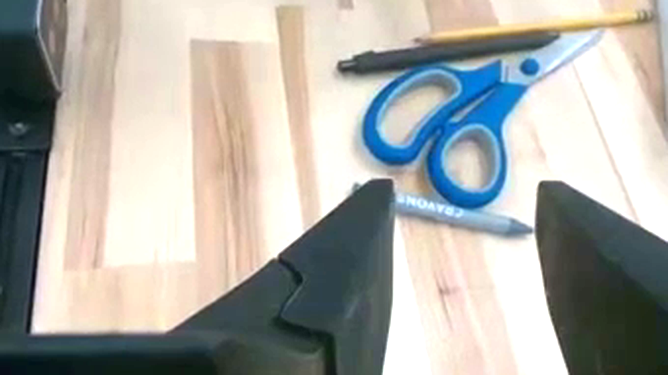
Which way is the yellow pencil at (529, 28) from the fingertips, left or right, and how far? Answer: 63 millimeters right
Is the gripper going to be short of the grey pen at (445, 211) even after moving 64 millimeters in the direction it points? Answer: Yes
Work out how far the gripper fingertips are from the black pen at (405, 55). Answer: 232 millimeters
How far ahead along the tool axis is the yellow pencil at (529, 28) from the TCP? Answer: 279 millimeters
